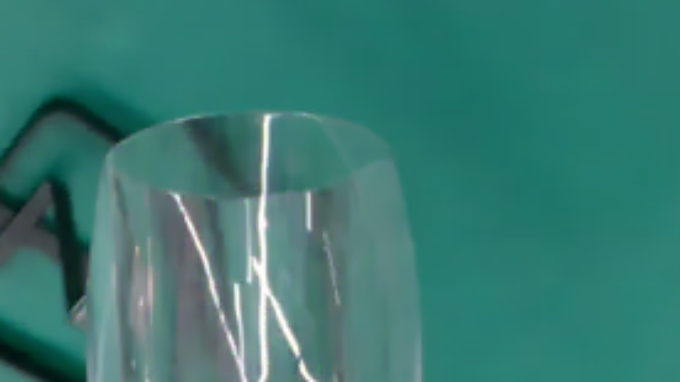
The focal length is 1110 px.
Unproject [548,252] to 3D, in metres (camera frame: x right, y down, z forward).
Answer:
(0.100, 0.030, 0.541)

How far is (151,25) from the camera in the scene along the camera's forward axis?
0.45 metres

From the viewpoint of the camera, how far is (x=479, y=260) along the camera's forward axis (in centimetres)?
53.5

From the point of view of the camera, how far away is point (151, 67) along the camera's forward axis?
459 mm

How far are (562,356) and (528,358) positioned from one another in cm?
1.8

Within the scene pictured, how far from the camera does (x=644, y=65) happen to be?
0.50m

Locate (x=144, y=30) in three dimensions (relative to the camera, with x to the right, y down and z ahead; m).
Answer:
(-0.079, -0.064, 0.450)

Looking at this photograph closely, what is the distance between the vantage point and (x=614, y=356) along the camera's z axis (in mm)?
582

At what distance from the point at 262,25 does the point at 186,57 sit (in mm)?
34

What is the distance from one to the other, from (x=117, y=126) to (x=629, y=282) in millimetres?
263

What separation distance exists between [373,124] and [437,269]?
0.282 ft

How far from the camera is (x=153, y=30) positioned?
1.481ft

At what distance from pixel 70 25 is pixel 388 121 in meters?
0.14

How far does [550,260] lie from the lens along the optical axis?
54.3 centimetres

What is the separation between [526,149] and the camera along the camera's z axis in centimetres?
50.9

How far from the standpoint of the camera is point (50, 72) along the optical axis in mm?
452

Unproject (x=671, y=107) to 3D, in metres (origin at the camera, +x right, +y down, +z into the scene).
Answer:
(0.147, -0.037, 0.512)
